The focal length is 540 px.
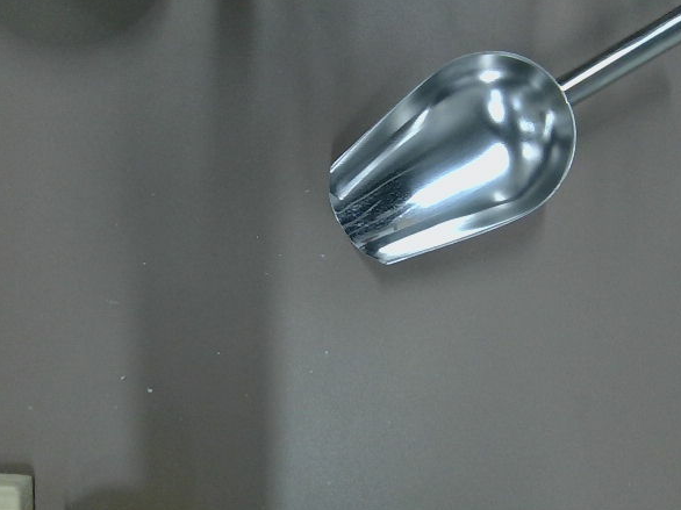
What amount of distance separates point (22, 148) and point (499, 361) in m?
0.338

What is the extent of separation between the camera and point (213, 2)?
0.343 m

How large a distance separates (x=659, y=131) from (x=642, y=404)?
0.586 ft

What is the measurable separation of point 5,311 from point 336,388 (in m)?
0.221

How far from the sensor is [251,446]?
0.355m

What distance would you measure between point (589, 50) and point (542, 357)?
200mm

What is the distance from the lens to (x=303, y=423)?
354 mm

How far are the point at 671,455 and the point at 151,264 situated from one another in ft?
1.194

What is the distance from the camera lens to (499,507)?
354 mm

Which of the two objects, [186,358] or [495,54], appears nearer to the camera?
[495,54]

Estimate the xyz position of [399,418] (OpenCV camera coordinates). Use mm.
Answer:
(39, 108, 353)

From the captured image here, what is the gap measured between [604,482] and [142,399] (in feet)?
1.015

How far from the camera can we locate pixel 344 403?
0.353m

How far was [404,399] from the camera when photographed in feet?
1.155

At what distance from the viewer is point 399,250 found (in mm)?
332

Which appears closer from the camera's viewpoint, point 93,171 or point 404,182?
point 404,182

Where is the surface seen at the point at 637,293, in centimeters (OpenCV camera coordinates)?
(19.4, 2.5, 34.7)

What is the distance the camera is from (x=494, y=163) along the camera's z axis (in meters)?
0.319

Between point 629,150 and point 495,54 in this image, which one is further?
point 629,150

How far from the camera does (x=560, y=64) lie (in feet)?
1.119

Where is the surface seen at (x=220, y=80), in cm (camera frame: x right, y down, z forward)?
(-7.7, -11.2, 34.5)
